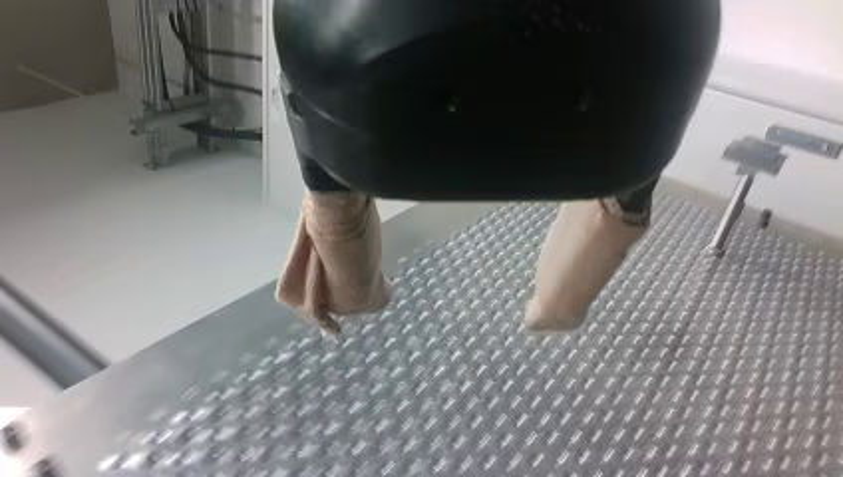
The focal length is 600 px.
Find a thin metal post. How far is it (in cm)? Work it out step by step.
Location: (54, 350)
Edges: (26, 356), (55, 320)
Span in pixels = √((55 - 26)² + (356 - 320)²) = 46 px
Actual span ≈ 2.9 cm
Depth = focal length · actual span / span in pixels = 600 · 2.9 / 46 = 37.8 cm
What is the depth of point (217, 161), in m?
2.170
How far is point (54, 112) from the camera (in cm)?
229.7
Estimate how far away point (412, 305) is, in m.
0.444
